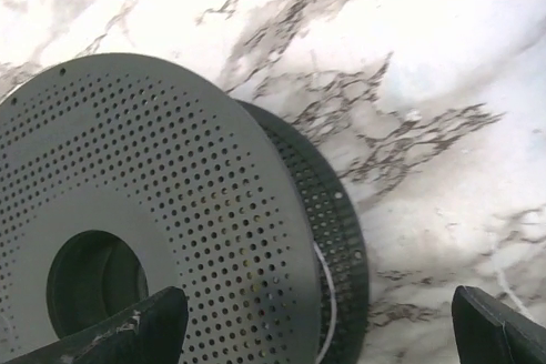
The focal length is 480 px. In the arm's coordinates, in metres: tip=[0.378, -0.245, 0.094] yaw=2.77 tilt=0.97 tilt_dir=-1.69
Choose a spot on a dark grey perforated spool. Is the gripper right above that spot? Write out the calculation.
Dark grey perforated spool: pixel (123, 184)
Where the gripper would land: (384, 286)
Error right in the picture ≈ -0.089 m
Error up in the picture ≈ 0.041 m
Picture right, in the arm's axes = (cos(yaw), sin(yaw)) = (cos(2.77), sin(2.77)) = (-0.932, 0.363)
Picture up, in the arm's axes = (-sin(yaw), cos(yaw)) = (-0.363, -0.932)
Move = error right · picture right + error up · picture up = -0.089 · (-0.932, 0.363) + 0.041 · (-0.363, -0.932) = (0.068, -0.071) m
Goal = tip + move = (0.378, -0.245) + (0.068, -0.071) = (0.446, -0.316) m
Distance to move = √(0.068² + (-0.071)²) = 0.098 m
Lined up (within 0.02 m)? 0.098 ≥ 0.02, so no
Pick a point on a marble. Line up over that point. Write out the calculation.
Marble: pixel (502, 92)
Where the gripper would land: (384, 286)
Error right in the picture ≈ 0.053 m
Error up in the picture ≈ 0.084 m
Picture right, in the arm's axes = (cos(yaw), sin(yaw)) = (cos(2.77), sin(2.77)) = (-0.932, 0.363)
Picture up, in the arm's axes = (-sin(yaw), cos(yaw)) = (-0.363, -0.932)
Move = error right · picture right + error up · picture up = 0.053 · (-0.932, 0.363) + 0.084 · (-0.363, -0.932) = (-0.080, -0.059) m
Goal = tip + move = (0.378, -0.245) + (-0.080, -0.059) = (0.298, -0.304) m
Distance to move = √((-0.080)² + (-0.059)²) = 0.099 m
Lined up before the move (within 0.02 m)? 0.099 ≥ 0.02, so no
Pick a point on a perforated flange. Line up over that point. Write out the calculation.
Perforated flange: pixel (329, 206)
Where the gripper would land: (384, 286)
Error right in the picture ≈ -0.026 m
Error up in the picture ≈ 0.037 m
Picture right, in the arm's axes = (cos(yaw), sin(yaw)) = (cos(2.77), sin(2.77)) = (-0.932, 0.363)
Picture up, in the arm's axes = (-sin(yaw), cos(yaw)) = (-0.363, -0.932)
Move = error right · picture right + error up · picture up = -0.026 · (-0.932, 0.363) + 0.037 · (-0.363, -0.932) = (0.011, -0.044) m
Goal = tip + move = (0.378, -0.245) + (0.011, -0.044) = (0.389, -0.289) m
Distance to move = √(0.011² + (-0.044)²) = 0.045 m
Lined up before the move (within 0.02 m)? 0.045 ≥ 0.02, so no
